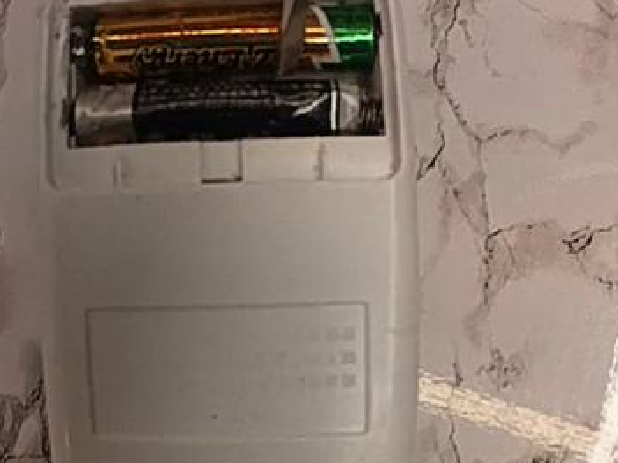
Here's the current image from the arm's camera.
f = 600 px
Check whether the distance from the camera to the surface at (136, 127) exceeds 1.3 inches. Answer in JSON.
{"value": true}

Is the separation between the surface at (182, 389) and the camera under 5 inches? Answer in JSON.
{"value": true}

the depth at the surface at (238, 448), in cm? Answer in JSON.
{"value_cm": 7.6}

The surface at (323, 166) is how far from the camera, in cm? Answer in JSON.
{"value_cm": 8.1}

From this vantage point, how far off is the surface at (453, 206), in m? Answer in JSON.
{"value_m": 0.237}

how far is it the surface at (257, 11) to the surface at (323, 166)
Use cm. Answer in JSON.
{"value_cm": 2.6}

